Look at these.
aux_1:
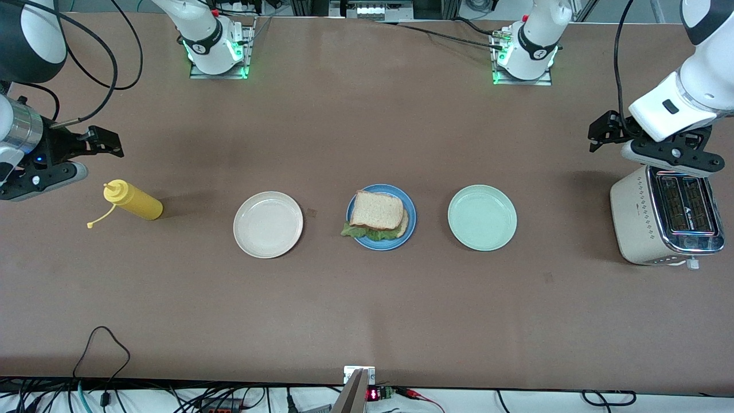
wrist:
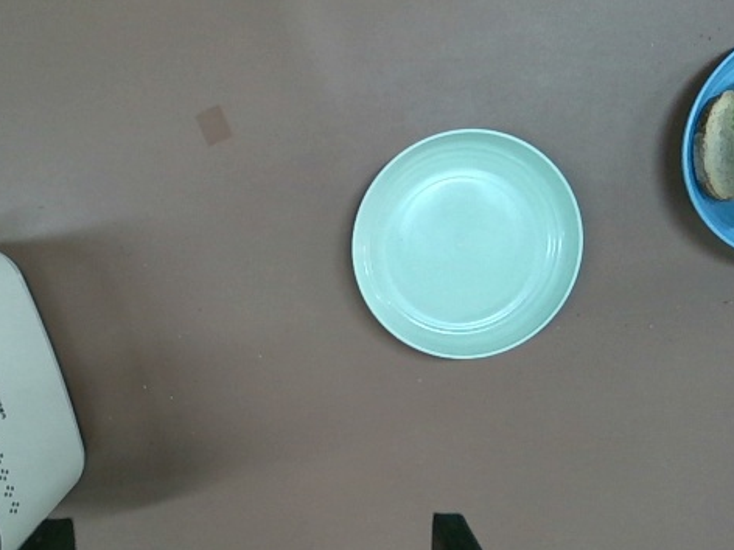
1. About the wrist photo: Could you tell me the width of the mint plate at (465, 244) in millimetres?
199 mm
